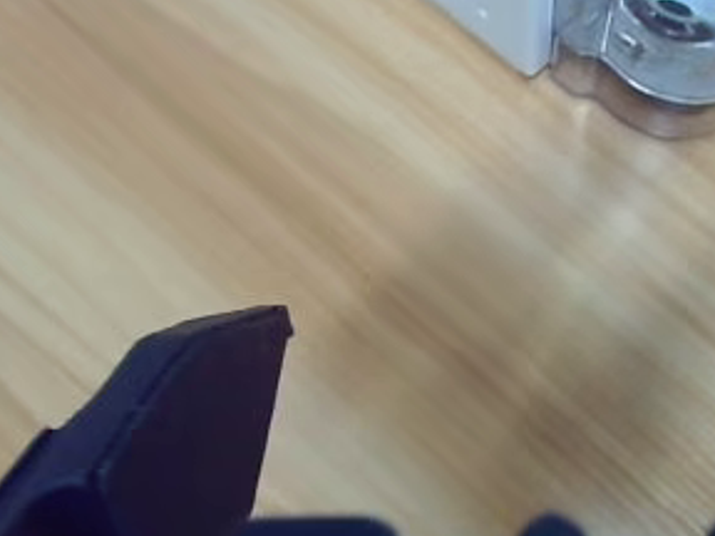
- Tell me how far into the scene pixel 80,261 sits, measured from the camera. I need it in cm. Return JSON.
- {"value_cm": 28.2}
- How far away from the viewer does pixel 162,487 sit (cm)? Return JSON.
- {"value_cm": 8.9}
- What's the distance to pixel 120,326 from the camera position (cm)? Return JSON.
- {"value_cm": 27.2}
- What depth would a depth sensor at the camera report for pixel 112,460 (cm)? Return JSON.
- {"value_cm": 8.3}
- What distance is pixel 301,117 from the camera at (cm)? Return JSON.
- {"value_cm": 28.2}
